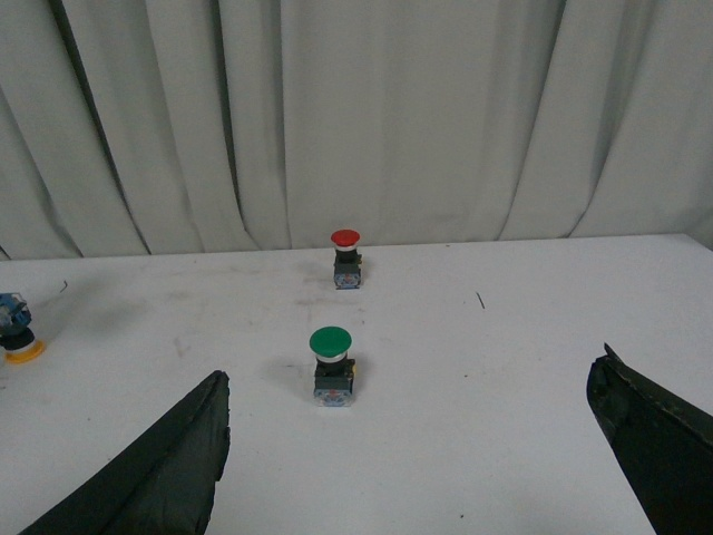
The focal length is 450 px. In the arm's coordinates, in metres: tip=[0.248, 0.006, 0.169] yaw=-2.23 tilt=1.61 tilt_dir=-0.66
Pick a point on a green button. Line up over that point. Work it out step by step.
Green button: at (332, 366)
Where the gripper would land: below the image
Offset right in the image ≈ -0.038 m
Offset up in the image ≈ 0.238 m
Image right, in the arm's axes = (cos(yaw), sin(yaw)) = (cos(-2.23), sin(-2.23)) = (-0.612, -0.790)
Image up, in the arm's axes = (-sin(yaw), cos(yaw)) = (0.790, -0.612)
Move = offset right × image right + offset up × image up = -0.038 × (-0.612, -0.790) + 0.238 × (0.790, -0.612) = (0.211, -0.116) m
Goal = tip + move = (0.248, 0.006) + (0.211, -0.116) = (0.459, -0.110) m
Distance to move = √(0.211² + (-0.116)²) = 0.241 m
Lined up before moving (within 0.02 m)? 0.241 ≥ 0.02, so no
